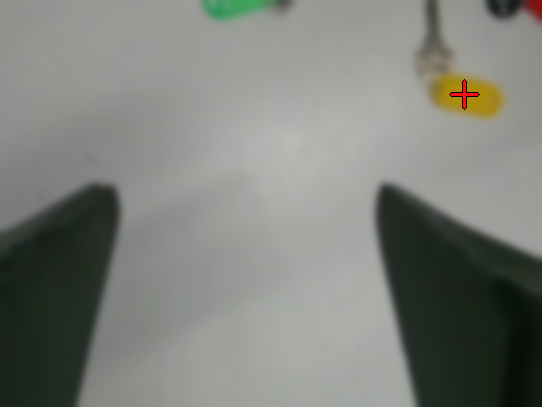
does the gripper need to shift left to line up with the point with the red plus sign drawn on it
No.
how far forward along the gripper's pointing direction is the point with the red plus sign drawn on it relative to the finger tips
14.9 centimetres.
